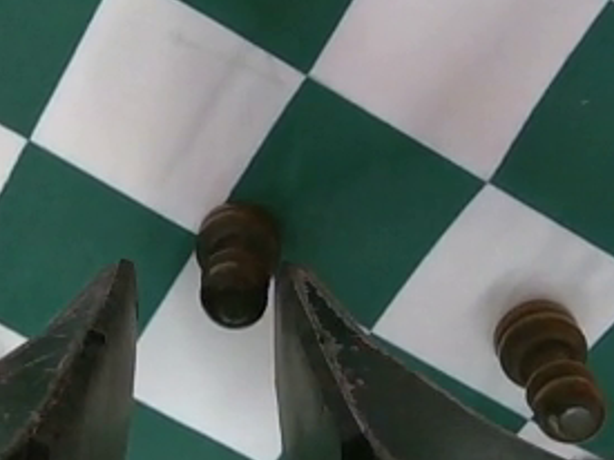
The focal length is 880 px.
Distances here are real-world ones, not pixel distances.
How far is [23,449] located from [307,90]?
0.304ft

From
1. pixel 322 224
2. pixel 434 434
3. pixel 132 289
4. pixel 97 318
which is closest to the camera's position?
pixel 434 434

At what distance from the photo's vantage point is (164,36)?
0.148m

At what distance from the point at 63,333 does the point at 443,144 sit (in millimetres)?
78

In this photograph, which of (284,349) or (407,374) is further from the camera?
(284,349)

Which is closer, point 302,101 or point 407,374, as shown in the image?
point 407,374

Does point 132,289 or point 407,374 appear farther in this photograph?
point 132,289

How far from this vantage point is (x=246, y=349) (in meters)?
0.172

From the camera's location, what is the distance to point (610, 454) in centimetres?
18.2

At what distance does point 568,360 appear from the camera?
15.5 centimetres

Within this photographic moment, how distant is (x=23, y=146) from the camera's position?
0.511 ft

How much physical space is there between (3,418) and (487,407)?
117 mm

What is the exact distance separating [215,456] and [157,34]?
0.284ft

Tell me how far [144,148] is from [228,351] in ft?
0.144

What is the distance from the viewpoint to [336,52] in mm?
149

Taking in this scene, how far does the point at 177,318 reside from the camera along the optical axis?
169mm

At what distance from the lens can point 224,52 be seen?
0.490 feet

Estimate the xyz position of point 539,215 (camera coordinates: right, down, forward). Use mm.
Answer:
(41, -3, 162)

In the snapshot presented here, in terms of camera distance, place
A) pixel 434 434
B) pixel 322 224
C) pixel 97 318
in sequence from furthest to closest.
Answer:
pixel 322 224
pixel 97 318
pixel 434 434

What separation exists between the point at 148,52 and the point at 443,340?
78 mm

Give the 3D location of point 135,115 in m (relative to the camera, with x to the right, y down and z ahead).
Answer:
(-0.031, -0.021, 0.154)

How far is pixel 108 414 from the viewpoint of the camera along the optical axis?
10.7cm

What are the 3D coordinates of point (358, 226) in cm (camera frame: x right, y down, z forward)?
(0.9, -0.1, 16.2)
